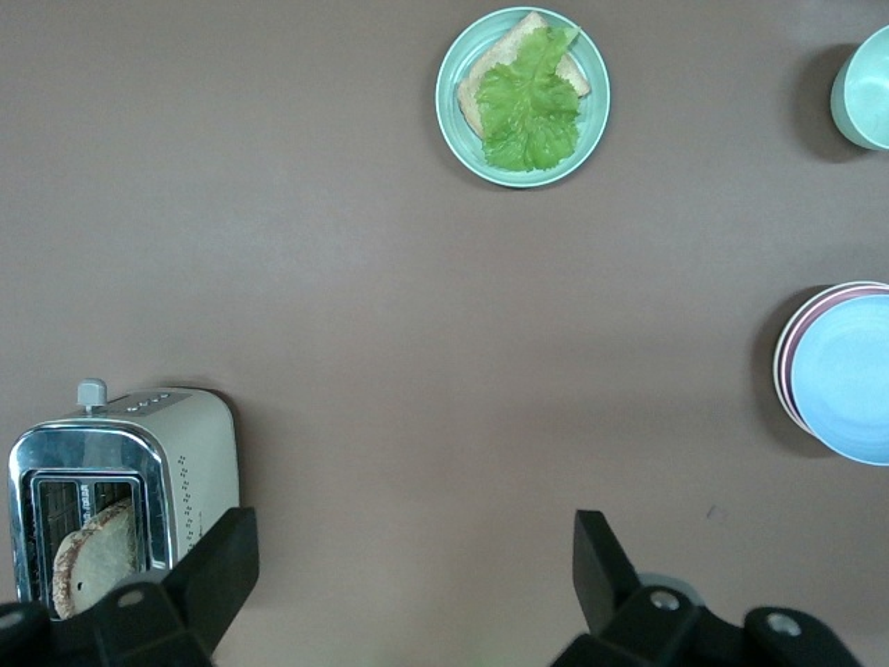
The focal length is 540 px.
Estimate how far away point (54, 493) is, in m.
0.513
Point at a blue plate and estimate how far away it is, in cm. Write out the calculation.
Pixel: (852, 378)
Opposite edges: (840, 305), (840, 452)
Size in pixels = 452 - 305 = 147 px
Physical size: about 17.7 cm
Depth = focal length * physical size / size in pixels = 540 * 17.7 / 147 = 65.0 cm
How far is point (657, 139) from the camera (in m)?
0.645
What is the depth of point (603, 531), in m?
0.134
